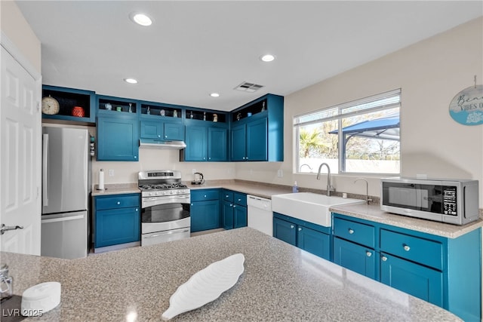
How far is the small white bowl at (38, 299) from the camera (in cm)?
64.2
